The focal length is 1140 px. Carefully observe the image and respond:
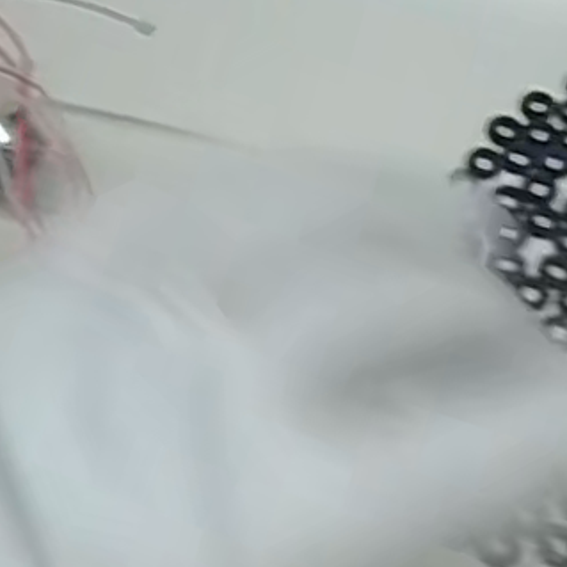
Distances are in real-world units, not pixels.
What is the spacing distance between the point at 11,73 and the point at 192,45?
0.059 metres

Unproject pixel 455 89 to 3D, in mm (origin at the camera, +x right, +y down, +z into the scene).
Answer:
(52, -59, 345)

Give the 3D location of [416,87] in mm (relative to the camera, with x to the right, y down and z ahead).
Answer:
(41, -60, 346)

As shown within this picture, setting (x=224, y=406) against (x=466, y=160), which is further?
(x=466, y=160)

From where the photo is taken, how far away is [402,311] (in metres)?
0.170

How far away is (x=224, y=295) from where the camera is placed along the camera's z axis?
0.565 feet

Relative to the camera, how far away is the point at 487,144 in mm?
337

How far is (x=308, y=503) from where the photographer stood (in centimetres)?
15.5

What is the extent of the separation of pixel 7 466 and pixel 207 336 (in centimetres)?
3.5

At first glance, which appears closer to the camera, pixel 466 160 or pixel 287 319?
pixel 287 319

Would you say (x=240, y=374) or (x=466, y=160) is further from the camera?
(x=466, y=160)

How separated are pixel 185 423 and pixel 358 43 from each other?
8.50 inches

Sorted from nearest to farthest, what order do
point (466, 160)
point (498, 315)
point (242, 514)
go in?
point (242, 514) → point (498, 315) → point (466, 160)

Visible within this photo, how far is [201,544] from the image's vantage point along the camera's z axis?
0.498ft

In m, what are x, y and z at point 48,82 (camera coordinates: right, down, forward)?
(-0.067, -0.057, 0.316)

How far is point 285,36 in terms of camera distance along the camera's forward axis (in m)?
0.349

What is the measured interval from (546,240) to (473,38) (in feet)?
0.238

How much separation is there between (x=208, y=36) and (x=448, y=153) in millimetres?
81

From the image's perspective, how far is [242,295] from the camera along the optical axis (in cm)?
17.2

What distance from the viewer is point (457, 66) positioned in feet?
1.145

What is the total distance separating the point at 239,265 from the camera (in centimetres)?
17.5

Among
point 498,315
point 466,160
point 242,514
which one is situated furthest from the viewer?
point 466,160
